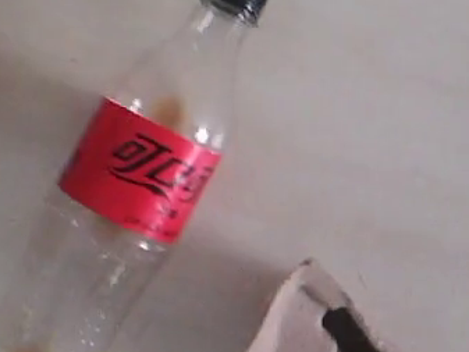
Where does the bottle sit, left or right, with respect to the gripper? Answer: left
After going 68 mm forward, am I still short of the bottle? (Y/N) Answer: Y
